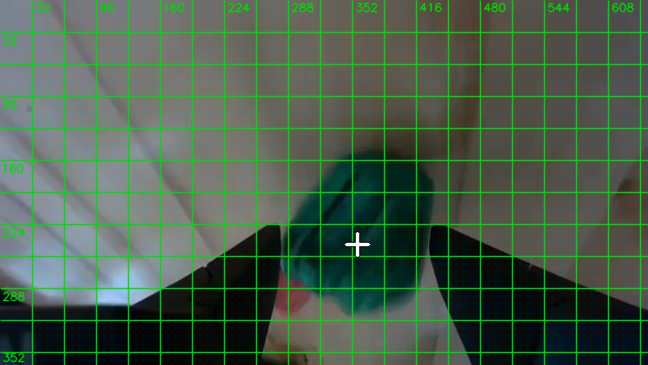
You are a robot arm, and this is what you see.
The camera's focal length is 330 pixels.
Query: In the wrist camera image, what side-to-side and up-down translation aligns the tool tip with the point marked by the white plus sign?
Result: 0.0 centimeters right / 0.1 centimeters down
